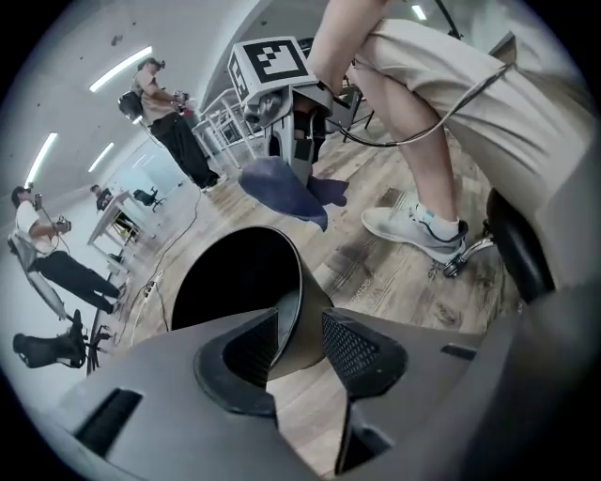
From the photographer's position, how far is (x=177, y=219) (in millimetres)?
1337

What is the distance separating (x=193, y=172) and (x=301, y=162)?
1.67 metres

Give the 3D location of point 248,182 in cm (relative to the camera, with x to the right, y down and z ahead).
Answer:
(-6.3, -6.8, 15.5)

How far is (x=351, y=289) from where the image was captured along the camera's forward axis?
34.6 centimetres

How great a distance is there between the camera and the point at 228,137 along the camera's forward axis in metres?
3.56

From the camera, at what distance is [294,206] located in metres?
0.17

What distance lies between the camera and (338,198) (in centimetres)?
20.9

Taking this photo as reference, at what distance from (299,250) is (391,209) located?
12.85 inches

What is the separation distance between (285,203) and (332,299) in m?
0.28

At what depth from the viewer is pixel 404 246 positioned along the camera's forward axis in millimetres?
358

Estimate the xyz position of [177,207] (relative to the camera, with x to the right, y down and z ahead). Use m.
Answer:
(-1.967, -0.529, 1.788)

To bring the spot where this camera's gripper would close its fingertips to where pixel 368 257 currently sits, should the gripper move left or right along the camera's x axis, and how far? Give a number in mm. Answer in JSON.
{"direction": "right", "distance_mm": 184}

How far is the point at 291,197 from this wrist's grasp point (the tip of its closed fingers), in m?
0.12

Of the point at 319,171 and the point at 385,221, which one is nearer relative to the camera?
the point at 385,221

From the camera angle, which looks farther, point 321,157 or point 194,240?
point 321,157

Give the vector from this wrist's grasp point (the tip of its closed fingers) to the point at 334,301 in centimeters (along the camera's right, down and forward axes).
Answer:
(7.8, 10.3, 23.4)

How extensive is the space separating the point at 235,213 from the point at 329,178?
598 millimetres

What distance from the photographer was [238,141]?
3.46m

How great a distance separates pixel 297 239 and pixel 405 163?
2.293 ft

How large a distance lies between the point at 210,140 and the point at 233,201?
3.97 metres

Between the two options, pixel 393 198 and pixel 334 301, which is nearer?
pixel 334 301

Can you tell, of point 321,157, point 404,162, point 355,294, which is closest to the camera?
point 355,294

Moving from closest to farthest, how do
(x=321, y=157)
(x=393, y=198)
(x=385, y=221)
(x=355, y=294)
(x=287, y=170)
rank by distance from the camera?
(x=287, y=170), (x=355, y=294), (x=385, y=221), (x=393, y=198), (x=321, y=157)

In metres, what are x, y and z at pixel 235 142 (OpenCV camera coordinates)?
(-1.947, -2.896, 3.460)

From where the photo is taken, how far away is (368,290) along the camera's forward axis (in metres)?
0.33

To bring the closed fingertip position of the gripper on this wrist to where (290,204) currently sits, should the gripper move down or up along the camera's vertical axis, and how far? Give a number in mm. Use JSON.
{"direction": "up", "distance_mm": 98}

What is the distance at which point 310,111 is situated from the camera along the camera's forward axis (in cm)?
12.7
